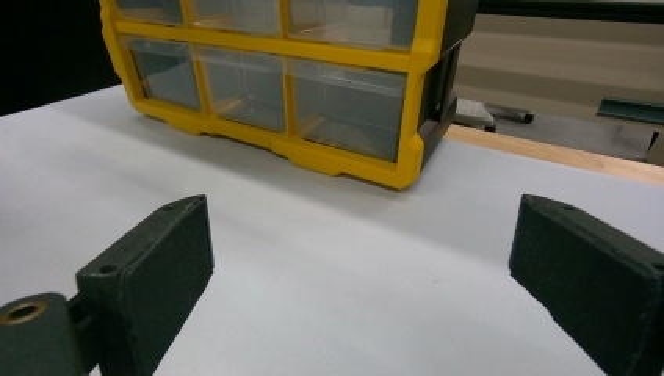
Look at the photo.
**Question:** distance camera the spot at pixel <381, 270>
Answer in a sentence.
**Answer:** The depth at the spot at pixel <381, 270> is 0.233 meters.

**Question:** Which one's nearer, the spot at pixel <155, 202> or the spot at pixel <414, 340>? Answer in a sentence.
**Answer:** Comparing the spot at pixel <155, 202> with the spot at pixel <414, 340>, the nearer to the camera is the spot at pixel <414, 340>.

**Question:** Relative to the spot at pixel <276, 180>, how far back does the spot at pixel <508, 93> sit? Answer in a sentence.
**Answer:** Relative to the spot at pixel <276, 180>, the spot at pixel <508, 93> is further back by 0.930 meters.

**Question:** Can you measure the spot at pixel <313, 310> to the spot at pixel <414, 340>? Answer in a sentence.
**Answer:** The estimated distance from the spot at pixel <414, 340> to the spot at pixel <313, 310> is 0.061 meters.

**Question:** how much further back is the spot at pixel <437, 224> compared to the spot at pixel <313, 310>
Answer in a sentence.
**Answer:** Relative to the spot at pixel <313, 310>, the spot at pixel <437, 224> is further back by 0.065 meters.

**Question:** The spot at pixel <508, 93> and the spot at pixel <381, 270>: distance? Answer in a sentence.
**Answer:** distance from the spot at pixel <508, 93> to the spot at pixel <381, 270> is roughly 1.267 meters

